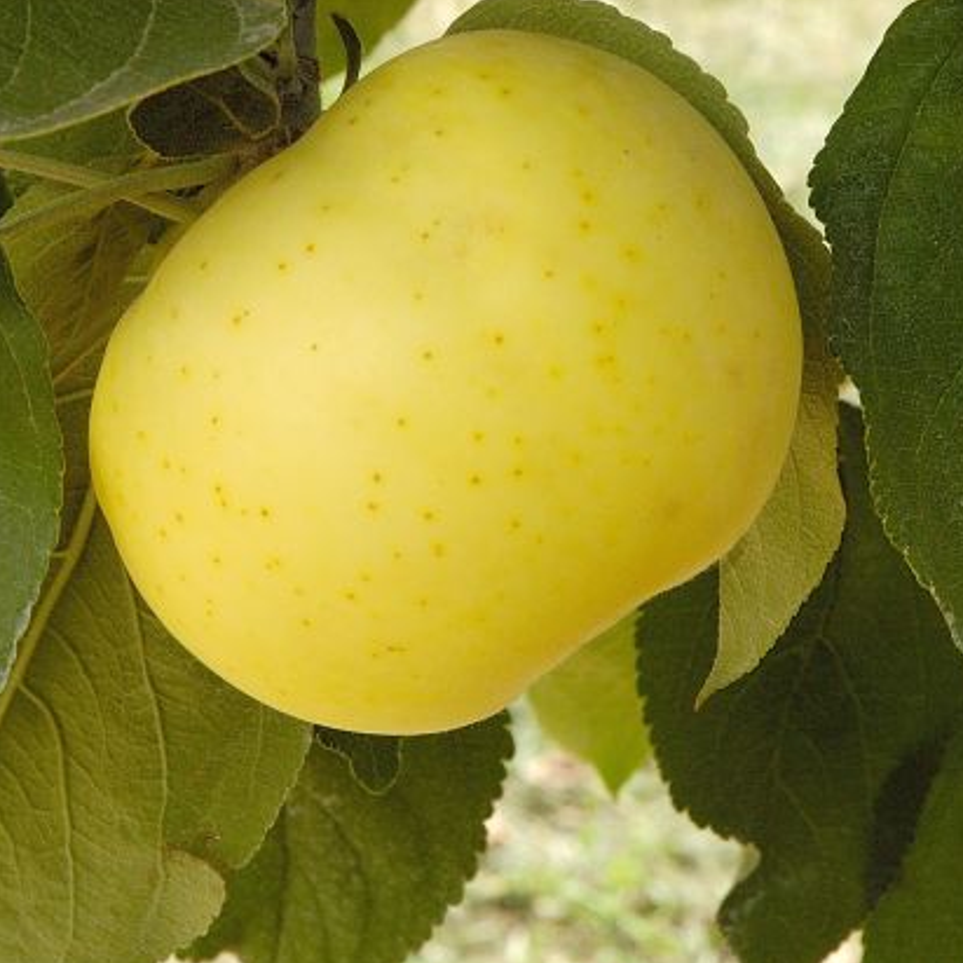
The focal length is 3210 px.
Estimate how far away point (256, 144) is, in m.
0.344
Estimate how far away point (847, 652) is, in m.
0.443
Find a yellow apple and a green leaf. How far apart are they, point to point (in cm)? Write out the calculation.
Yellow apple: at (451, 383), depth ≈ 31.5 cm
Green leaf: at (814, 444), depth ≈ 36.5 cm
Gap across the image ≈ 4.2 cm
Depth gap = 36.5 - 31.5 = 5.0 cm
Straight-line distance = √(gap across the image² + depth gap²) = √(4.2² + 5.0²) = 6.5 cm
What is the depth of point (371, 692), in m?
0.332
